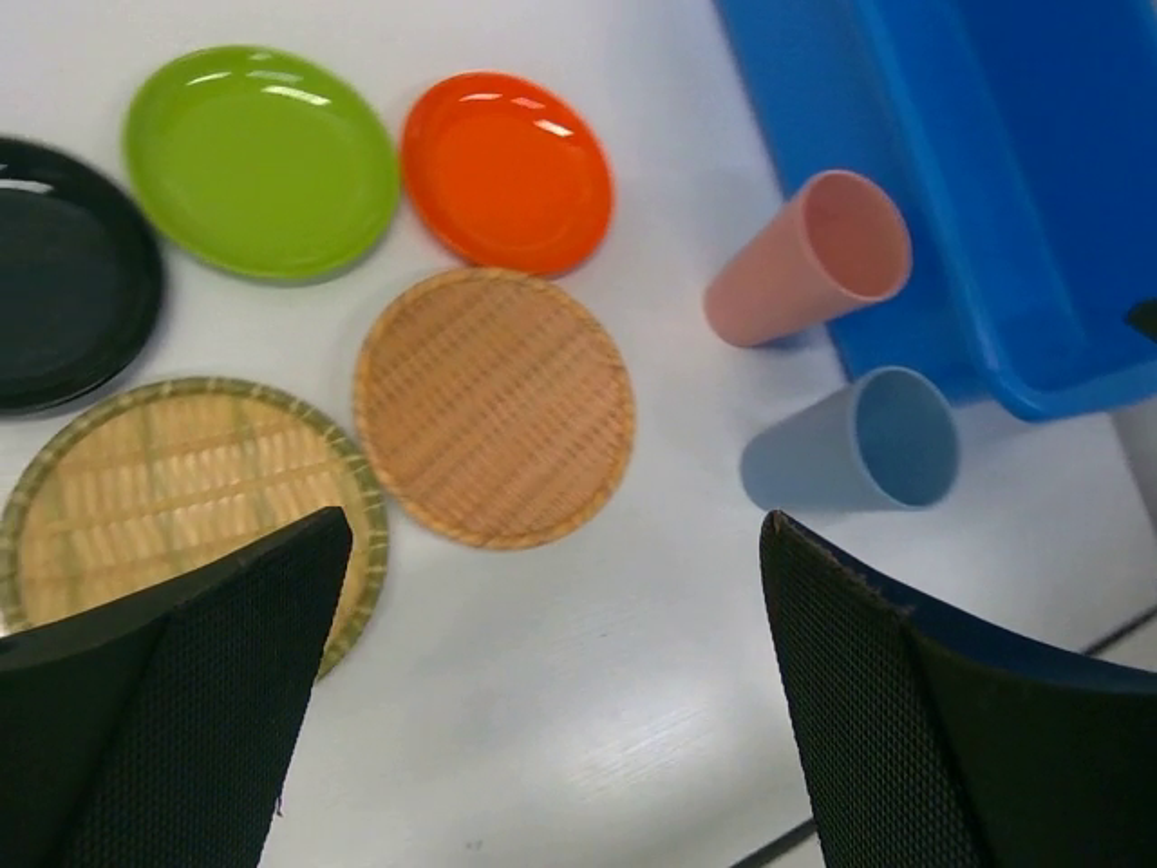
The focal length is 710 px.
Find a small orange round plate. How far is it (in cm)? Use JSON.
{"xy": [503, 170], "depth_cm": 48.7}
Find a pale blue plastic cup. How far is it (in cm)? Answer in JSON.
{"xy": [877, 443], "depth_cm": 46.2}
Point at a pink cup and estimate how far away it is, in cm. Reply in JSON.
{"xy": [845, 217], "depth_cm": 47.1}
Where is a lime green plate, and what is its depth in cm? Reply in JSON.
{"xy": [263, 163], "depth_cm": 42.4}
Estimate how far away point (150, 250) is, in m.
0.382
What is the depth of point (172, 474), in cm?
36.6
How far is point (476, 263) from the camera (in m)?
0.456
